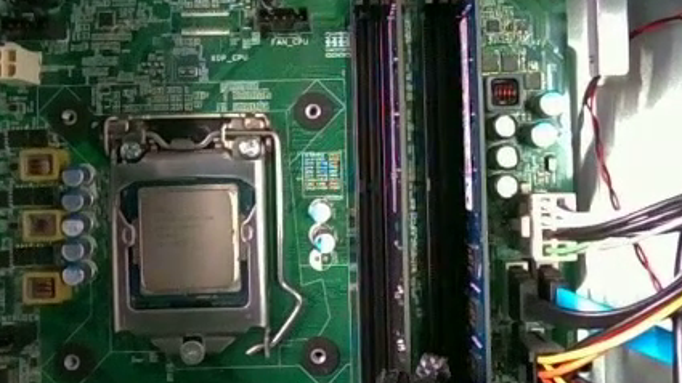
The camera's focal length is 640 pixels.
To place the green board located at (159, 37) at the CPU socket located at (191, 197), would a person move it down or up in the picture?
Down.
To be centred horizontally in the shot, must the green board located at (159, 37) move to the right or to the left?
Right.
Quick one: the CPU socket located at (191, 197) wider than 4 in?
No.
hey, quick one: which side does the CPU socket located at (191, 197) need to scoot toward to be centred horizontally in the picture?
Right.
